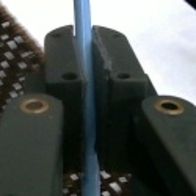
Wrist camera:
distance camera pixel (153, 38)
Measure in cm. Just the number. 56.3
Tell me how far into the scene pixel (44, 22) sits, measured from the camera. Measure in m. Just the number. 0.458
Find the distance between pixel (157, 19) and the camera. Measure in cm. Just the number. 61.1
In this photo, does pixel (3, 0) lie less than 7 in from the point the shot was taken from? no
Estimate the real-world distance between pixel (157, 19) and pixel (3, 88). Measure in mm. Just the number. 401
